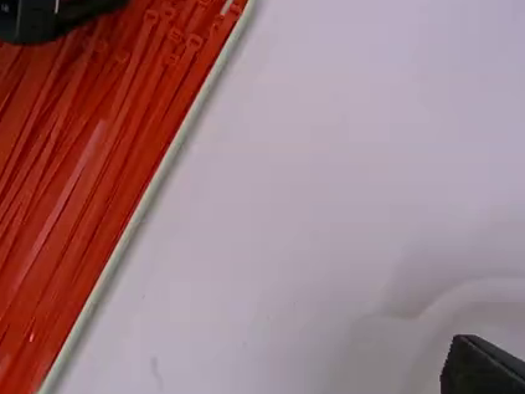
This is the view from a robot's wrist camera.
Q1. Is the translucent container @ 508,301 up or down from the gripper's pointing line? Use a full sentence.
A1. To aim directly at the translucent container @ 508,301, the end effector must shift, in its own frame, down.

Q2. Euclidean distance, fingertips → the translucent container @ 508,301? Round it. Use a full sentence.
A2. Right now, the translucent container @ 508,301 is 17cm from the gripper tips.

